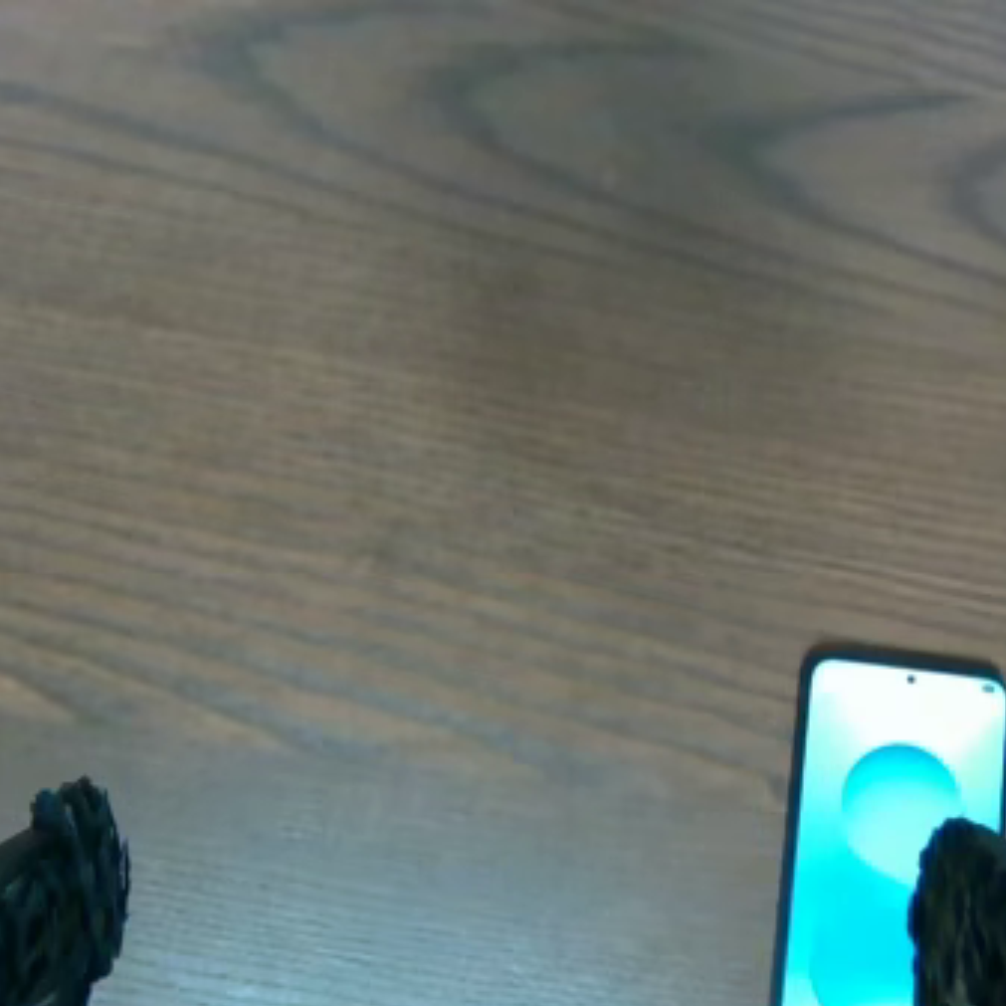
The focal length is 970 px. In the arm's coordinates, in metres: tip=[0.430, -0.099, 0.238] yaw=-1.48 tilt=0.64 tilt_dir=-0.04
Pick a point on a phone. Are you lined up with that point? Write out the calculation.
Phone: pixel (903, 735)
Spot straight below the gripper: (447, 756)
Error right in the image ≈ 0.160 m
Error up in the image ≈ 0.008 m
Image right, in the arm's axes = (cos(yaw), sin(yaw)) = (cos(-1.48), sin(-1.48)) = (0.091, -0.996)
Image up, in the arm's axes = (-sin(yaw), cos(yaw)) = (0.996, 0.091)
Move = error right · image right + error up · image up = 0.160 · (0.091, -0.996) + 0.008 · (0.996, 0.091) = (0.023, -0.159) m
Goal = tip + move = (0.430, -0.099) + (0.023, -0.159) = (0.453, -0.258) m
Distance to move = √(0.023² + (-0.159)²) = 0.161 m
Lined up (within 0.02 m)? 0.161 ≥ 0.02, so no
